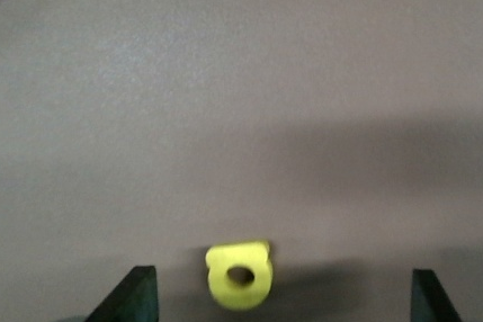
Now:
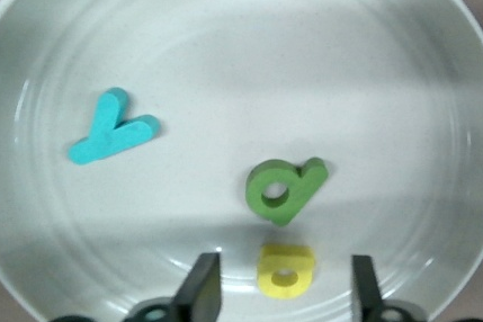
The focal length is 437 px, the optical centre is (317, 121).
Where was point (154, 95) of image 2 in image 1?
out of view
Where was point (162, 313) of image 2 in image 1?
on the gripper
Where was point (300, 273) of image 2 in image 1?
out of view
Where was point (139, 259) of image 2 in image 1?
out of view
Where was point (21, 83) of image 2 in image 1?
out of view
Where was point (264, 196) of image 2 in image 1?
out of view
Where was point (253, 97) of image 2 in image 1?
out of view
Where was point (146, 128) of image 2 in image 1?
out of view
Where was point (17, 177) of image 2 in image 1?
out of view
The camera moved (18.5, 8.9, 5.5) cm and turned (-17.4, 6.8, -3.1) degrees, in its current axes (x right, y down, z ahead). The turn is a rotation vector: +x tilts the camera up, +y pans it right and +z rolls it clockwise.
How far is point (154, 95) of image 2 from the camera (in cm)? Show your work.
Same point in image 1: out of view, so can't triangulate
Depth by eye ≈ 16.5 cm
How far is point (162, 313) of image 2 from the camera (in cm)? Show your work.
Same point in image 1: it moves with the camera, so can't triangulate
Depth by eye ≈ 11.6 cm
